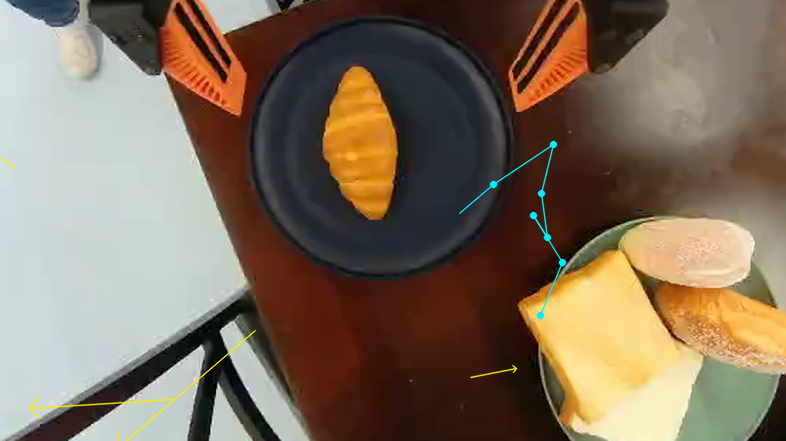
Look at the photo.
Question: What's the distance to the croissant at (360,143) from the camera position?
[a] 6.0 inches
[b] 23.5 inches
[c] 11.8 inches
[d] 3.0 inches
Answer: [c]

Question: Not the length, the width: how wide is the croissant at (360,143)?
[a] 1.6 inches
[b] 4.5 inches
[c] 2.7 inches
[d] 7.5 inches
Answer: [c]

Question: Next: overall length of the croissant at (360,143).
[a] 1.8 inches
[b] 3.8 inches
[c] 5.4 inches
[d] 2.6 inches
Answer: [c]

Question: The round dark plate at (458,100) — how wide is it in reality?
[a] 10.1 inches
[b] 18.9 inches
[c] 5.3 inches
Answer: [a]

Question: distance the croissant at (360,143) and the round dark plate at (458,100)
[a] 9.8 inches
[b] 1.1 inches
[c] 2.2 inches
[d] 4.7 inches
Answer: [d]

